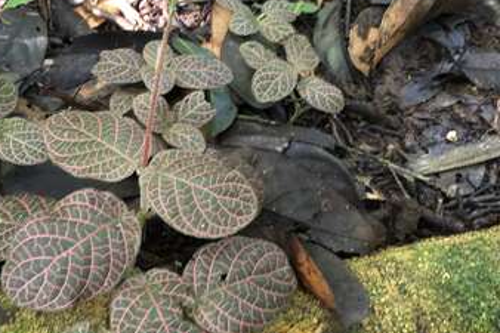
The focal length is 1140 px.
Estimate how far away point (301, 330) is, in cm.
56.5
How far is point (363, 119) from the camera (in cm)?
73.3
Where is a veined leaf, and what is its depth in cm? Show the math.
Position in the image: (71, 252)
Edges: (8, 295), (130, 212)
Size in the image = √((130 − 8)² + (295 − 212)²) = 148 px
Actual size ≈ 7.0 cm
Distance from the camera = focal length × actual size / size in the image = 1140 × 7.0 / 148 = 53.9 cm
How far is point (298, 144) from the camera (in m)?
0.67
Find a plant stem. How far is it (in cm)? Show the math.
Position in the image: (156, 89)
Edges: (142, 166), (170, 8)
Size in the image = √((170 − 142)² + (166 − 8)²) = 160 px
Actual size ≈ 8.1 cm
Distance from the camera = focal length × actual size / size in the image = 1140 × 8.1 / 160 = 57.7 cm
